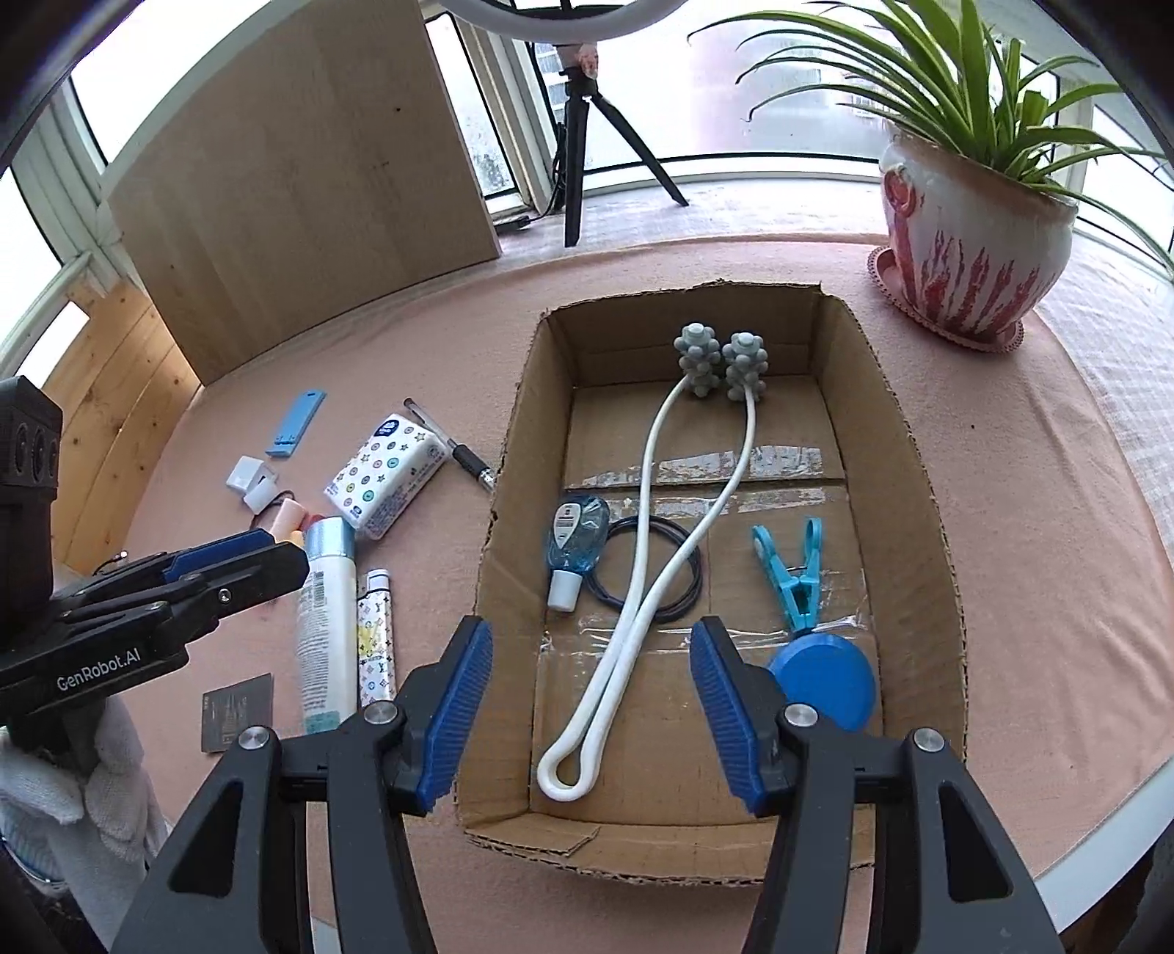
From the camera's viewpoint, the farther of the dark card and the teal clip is the dark card.
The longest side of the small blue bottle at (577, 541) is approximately 6 centimeters.
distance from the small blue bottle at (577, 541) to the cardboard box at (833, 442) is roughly 15 centimeters
